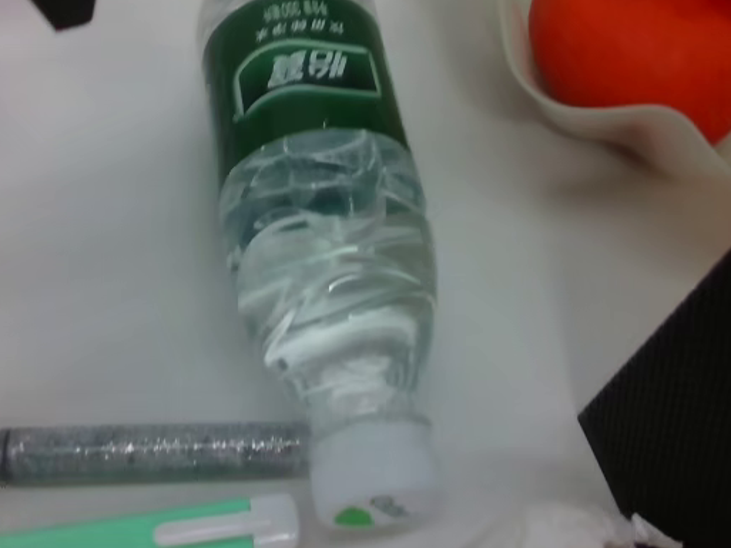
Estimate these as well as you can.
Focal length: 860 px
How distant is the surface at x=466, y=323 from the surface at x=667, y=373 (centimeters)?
Roughly 7.5 cm.
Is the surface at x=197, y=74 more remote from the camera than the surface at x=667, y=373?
Yep.
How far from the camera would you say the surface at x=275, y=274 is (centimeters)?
Roughly 22.1 cm.
